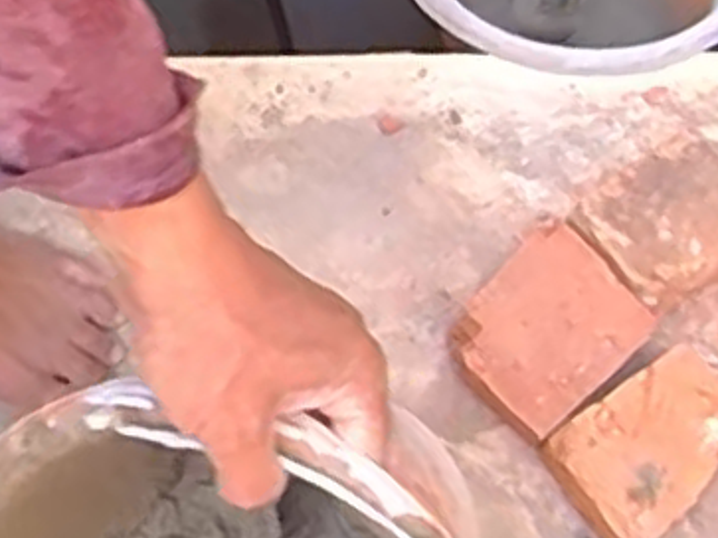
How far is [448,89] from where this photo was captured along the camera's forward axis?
2.568 feet

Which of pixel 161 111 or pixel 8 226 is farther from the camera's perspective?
pixel 8 226

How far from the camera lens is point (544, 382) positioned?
66.6 centimetres

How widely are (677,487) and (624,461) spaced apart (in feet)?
0.106

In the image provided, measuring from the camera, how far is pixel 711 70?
785 mm

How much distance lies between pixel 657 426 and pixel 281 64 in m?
0.334

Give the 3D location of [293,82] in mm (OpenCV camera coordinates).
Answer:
(-42, -120, 788)

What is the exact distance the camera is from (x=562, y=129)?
0.779 meters

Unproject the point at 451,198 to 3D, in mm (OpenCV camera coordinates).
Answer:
(58, -44, 758)

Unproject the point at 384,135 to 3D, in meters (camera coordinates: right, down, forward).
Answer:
(0.017, -0.085, 0.777)

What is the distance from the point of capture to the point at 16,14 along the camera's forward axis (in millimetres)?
322

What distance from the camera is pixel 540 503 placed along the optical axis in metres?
0.692

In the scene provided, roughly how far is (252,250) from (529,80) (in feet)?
1.351

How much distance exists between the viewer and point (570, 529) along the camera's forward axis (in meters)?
0.686

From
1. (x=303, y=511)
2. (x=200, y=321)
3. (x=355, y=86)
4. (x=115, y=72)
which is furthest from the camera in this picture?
(x=355, y=86)

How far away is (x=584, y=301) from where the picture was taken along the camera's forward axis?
0.680 metres

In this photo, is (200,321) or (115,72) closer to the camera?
(115,72)

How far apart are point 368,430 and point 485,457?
0.277 m

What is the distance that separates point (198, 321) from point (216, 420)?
0.037m

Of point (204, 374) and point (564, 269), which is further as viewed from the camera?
point (564, 269)

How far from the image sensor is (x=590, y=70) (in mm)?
785

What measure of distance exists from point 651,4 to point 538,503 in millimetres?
441

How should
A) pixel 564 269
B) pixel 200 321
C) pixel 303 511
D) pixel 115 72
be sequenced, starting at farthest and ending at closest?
pixel 564 269, pixel 303 511, pixel 200 321, pixel 115 72
